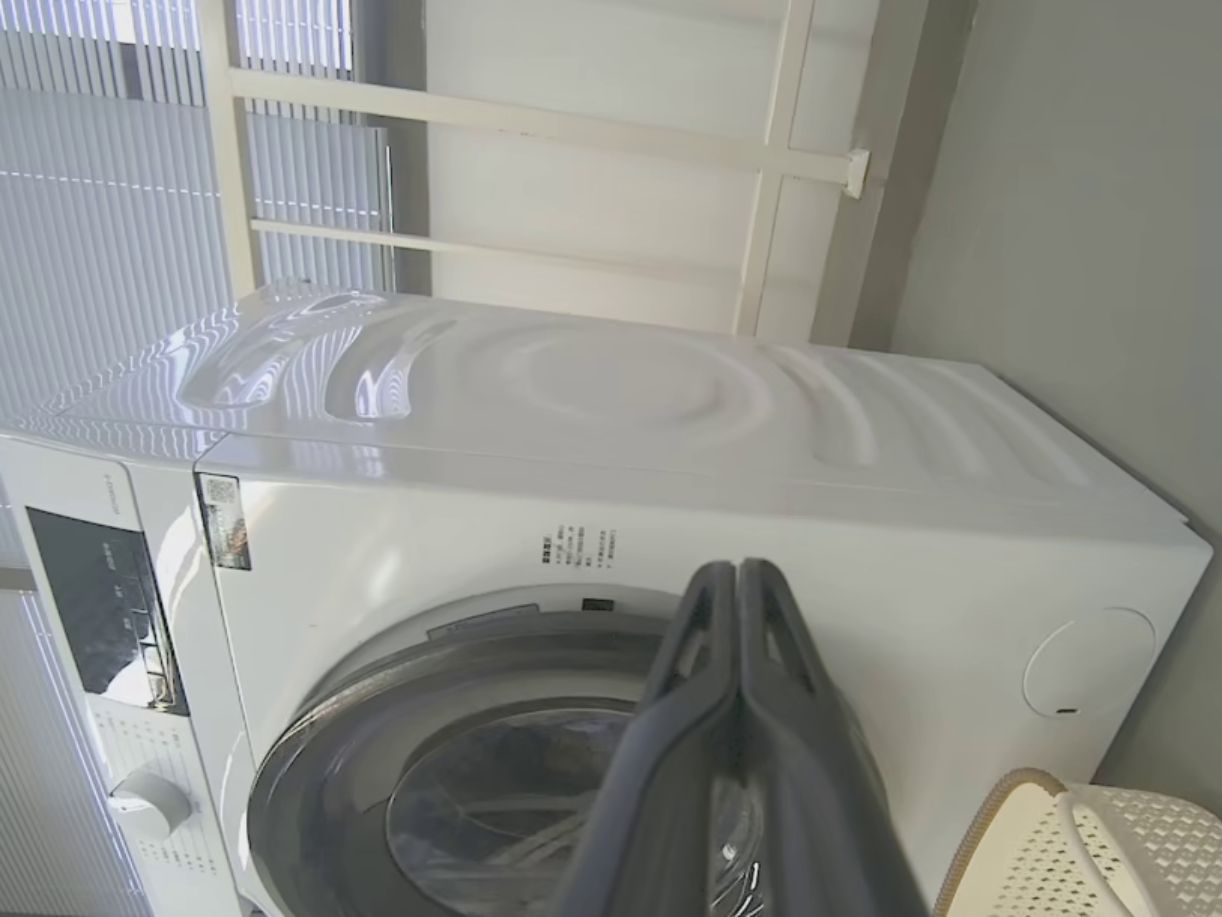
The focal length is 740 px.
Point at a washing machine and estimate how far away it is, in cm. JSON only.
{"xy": [378, 507], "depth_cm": 42.2}
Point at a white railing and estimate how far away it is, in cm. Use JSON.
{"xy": [771, 158], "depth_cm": 112.6}
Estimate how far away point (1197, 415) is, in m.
0.564
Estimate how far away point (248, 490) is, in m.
0.410
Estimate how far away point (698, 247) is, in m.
1.210
